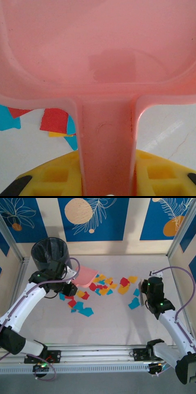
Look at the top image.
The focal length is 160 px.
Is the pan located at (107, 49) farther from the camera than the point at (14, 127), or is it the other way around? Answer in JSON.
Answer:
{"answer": "point at (14, 127)"}
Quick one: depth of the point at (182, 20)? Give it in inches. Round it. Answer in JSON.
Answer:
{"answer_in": 3}
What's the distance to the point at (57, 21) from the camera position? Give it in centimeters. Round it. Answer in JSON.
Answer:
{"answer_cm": 9}
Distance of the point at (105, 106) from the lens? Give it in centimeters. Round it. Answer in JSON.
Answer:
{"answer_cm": 6}
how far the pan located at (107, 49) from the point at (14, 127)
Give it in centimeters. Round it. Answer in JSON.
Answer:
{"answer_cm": 26}
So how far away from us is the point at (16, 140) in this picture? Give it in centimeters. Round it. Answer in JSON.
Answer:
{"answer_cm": 29}
